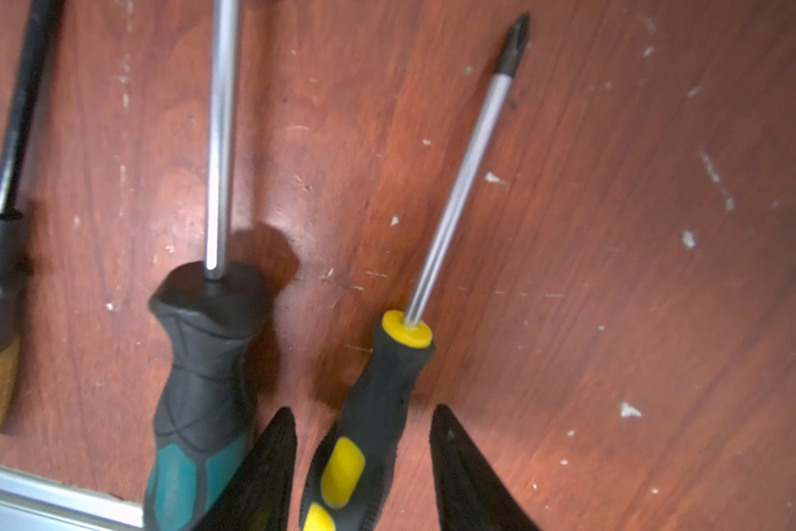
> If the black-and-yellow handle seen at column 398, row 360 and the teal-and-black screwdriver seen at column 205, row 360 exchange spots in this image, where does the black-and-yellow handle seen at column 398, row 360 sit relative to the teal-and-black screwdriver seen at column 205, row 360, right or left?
Left
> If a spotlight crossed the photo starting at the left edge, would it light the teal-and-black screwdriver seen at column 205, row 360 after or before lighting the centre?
Before
